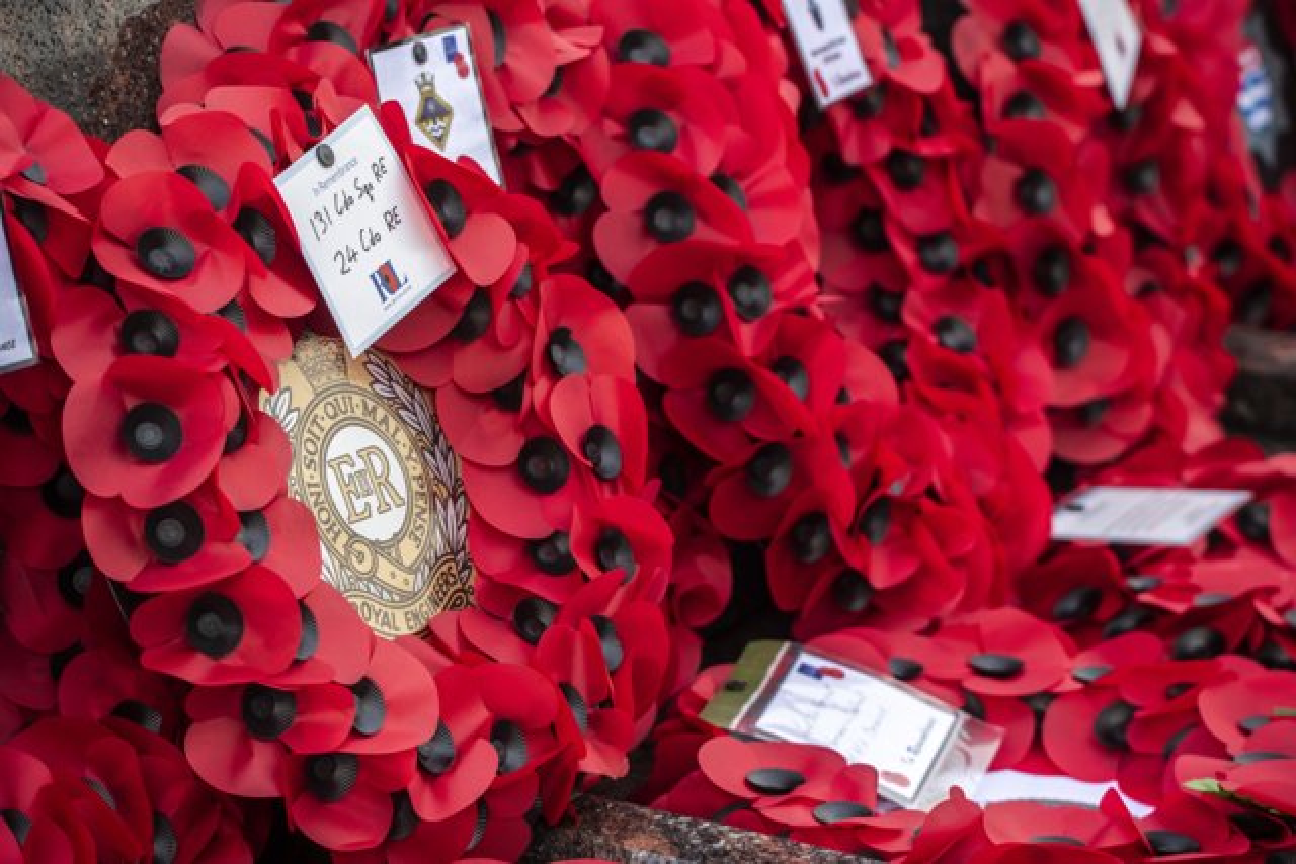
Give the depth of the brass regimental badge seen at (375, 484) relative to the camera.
134 cm
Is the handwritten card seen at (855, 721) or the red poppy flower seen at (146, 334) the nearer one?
The red poppy flower
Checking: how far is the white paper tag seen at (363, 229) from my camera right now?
130 cm
